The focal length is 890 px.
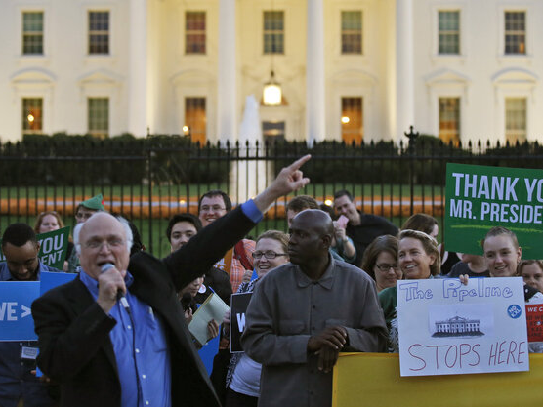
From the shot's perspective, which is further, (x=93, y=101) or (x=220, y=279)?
(x=93, y=101)

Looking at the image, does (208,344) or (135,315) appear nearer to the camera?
(135,315)

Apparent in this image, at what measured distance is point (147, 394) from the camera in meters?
4.07

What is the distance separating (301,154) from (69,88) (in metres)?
26.1

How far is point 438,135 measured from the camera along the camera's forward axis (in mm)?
37105

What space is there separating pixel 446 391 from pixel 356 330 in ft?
2.44

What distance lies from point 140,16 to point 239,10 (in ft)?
15.7

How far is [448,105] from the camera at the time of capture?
37.3m

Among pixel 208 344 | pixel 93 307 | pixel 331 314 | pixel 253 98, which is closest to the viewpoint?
pixel 93 307

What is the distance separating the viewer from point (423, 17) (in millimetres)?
37036

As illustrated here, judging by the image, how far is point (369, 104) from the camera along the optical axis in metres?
37.5

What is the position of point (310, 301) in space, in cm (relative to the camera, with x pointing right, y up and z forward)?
(21, -52, 477)

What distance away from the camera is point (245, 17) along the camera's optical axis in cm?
3740

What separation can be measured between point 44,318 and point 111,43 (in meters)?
34.2

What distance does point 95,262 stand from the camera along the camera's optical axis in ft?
13.4

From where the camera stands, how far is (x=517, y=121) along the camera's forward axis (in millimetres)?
37547

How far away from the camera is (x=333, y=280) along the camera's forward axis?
480cm

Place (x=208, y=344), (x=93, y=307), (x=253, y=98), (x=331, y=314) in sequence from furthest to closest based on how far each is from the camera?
1. (x=253, y=98)
2. (x=208, y=344)
3. (x=331, y=314)
4. (x=93, y=307)

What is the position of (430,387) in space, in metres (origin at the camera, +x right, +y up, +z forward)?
(0.90, -1.05, 5.08)

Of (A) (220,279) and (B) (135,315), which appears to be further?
(A) (220,279)

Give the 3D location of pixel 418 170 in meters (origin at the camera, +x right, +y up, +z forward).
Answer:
(4.19, 0.95, 25.53)

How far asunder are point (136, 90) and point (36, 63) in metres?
5.56

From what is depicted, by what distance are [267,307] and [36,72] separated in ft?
112
